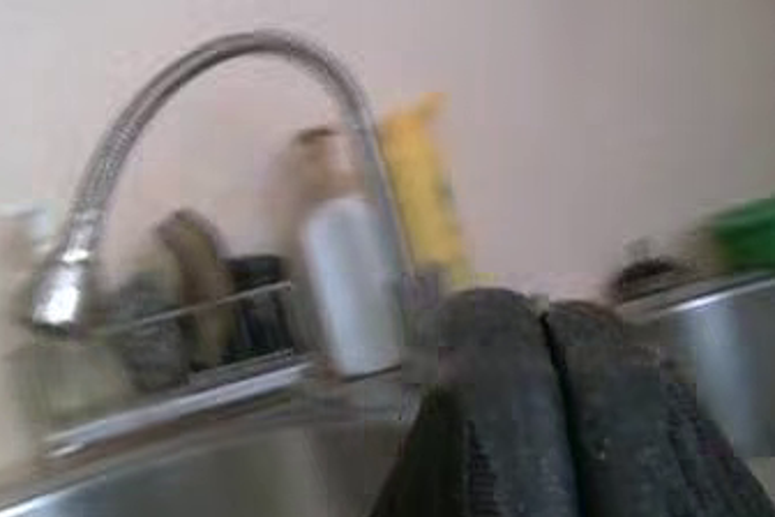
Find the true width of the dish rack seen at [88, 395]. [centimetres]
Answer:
The dish rack seen at [88, 395]: about 7.2 cm.
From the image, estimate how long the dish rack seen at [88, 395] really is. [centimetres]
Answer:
Approximately 19.5 cm.
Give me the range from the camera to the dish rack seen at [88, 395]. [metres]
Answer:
The dish rack seen at [88, 395] sits about 0.641 m away.
